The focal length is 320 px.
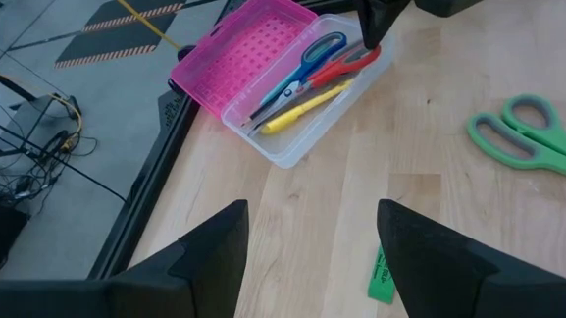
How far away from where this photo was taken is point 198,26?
247.4 cm

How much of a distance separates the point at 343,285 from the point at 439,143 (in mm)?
170

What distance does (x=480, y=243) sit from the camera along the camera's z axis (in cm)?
7.2

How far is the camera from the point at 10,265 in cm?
184.1

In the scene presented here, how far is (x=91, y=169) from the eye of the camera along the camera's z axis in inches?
79.85

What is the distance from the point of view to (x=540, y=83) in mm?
312

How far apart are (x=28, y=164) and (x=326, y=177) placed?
2781 mm

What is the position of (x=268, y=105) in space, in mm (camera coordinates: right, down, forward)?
(-20, -71, 426)

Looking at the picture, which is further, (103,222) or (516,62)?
(103,222)

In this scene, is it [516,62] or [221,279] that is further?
[516,62]

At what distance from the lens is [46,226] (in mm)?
1906

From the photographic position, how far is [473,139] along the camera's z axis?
0.30 meters

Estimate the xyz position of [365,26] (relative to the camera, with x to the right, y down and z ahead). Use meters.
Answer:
(0.087, -0.140, 0.332)

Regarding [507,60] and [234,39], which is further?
[234,39]

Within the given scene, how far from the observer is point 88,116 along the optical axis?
2.40 metres

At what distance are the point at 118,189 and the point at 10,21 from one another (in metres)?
4.06

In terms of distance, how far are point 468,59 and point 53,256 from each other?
2.13 metres
